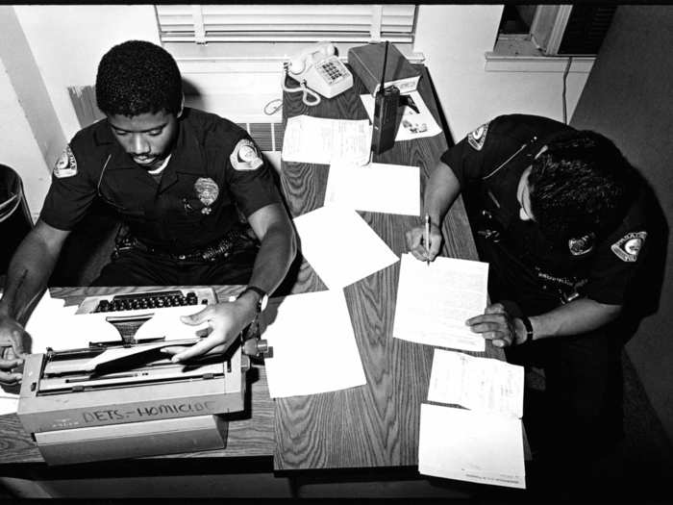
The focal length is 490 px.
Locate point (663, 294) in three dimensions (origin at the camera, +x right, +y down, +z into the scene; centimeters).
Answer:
(123, 16, 185)

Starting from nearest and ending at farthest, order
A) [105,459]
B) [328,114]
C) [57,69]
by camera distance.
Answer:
1. [105,459]
2. [328,114]
3. [57,69]

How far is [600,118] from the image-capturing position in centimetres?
225

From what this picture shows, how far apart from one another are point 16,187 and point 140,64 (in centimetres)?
113

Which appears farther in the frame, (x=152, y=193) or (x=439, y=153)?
(x=439, y=153)

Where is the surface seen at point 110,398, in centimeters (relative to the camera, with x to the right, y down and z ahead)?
(-42, 27, 92)

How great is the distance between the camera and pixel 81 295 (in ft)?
4.10

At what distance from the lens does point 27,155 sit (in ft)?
7.33

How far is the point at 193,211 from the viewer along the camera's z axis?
154 centimetres

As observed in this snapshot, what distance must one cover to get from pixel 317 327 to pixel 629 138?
1618 mm

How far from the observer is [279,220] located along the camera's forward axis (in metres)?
1.41

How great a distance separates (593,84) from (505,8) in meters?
0.55

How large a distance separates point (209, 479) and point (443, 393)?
0.67 metres

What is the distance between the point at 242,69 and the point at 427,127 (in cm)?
94

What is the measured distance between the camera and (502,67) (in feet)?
7.68

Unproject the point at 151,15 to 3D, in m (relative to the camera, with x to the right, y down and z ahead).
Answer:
(-0.78, -1.00, 2.07)

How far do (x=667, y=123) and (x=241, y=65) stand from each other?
174 centimetres

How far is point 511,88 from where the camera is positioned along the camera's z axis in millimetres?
2441

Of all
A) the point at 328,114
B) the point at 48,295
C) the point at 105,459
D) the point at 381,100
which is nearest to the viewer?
the point at 105,459

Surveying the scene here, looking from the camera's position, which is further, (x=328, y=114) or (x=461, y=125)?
(x=461, y=125)

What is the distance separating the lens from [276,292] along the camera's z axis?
1.42 metres

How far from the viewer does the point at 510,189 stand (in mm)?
1508

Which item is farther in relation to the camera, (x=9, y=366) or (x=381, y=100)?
(x=381, y=100)
